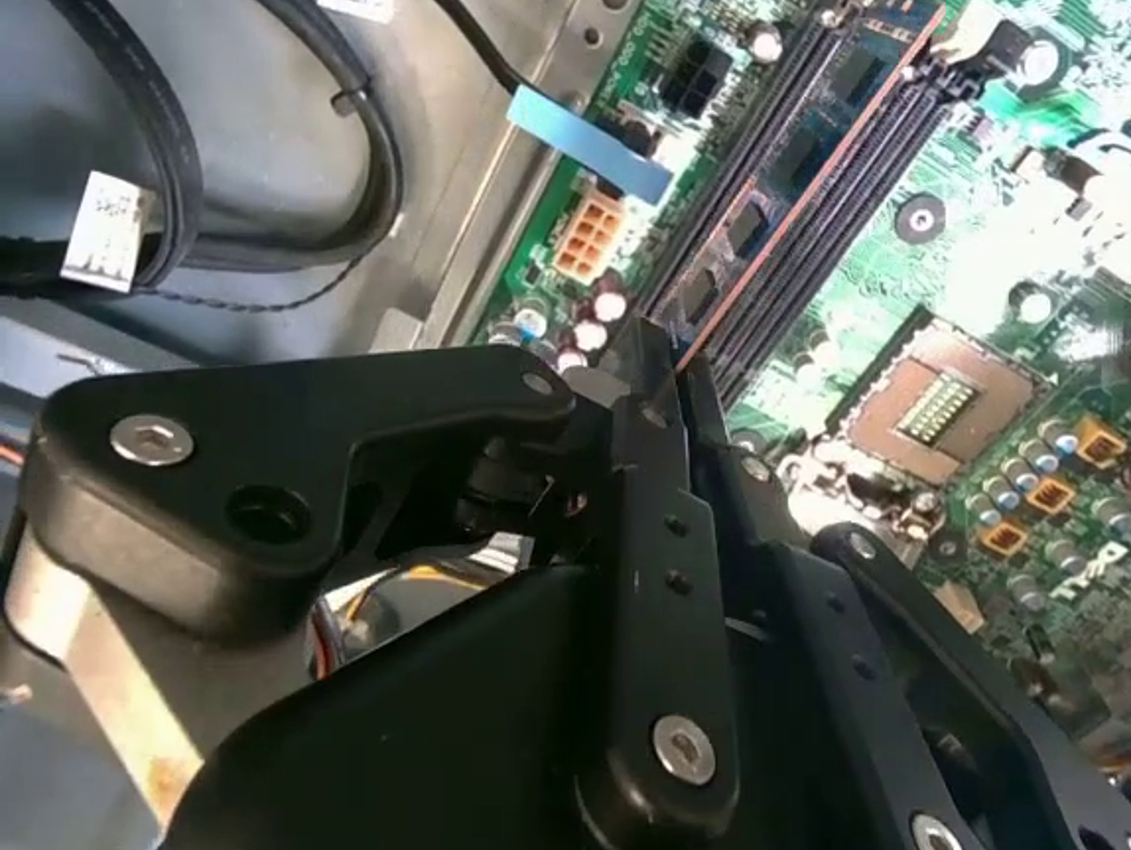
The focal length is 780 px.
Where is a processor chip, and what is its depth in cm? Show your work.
Location: (942, 395)
Opposite edges: (899, 466), (980, 345)
Span in the image = sqrt((980 - 899)^2 + (466 - 345)^2) = 146 px
Actual span: about 4.0 cm
Distance from the camera = focal length * actual span / span in the image = 780 * 4.0 / 146 = 21.4 cm
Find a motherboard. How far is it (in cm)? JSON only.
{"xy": [952, 237], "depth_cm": 18.6}
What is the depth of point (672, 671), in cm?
7.0
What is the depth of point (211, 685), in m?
0.063
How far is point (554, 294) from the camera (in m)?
0.188
